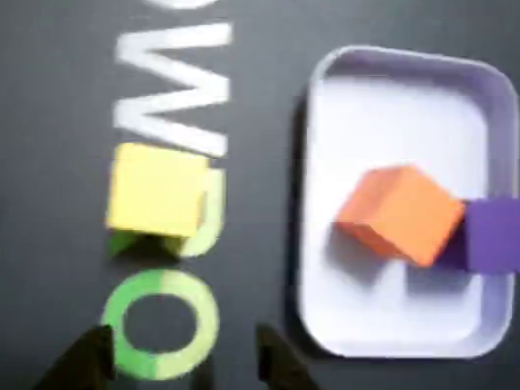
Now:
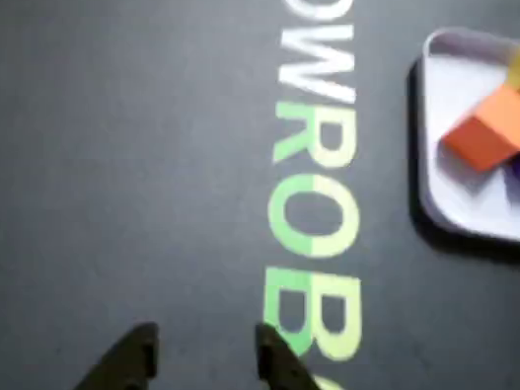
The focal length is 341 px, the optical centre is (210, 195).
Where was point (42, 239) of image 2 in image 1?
out of view
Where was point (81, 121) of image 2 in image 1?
out of view
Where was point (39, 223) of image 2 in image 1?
out of view
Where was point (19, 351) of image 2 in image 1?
out of view
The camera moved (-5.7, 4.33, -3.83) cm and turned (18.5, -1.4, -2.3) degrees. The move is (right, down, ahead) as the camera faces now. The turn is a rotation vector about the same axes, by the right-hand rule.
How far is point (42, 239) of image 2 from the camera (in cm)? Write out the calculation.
In image 1: out of view, so can't triangulate
Depth by eye ≈ 15.8 cm
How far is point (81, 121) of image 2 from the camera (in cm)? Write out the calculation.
In image 1: out of view, so can't triangulate
Depth by eye ≈ 17.8 cm
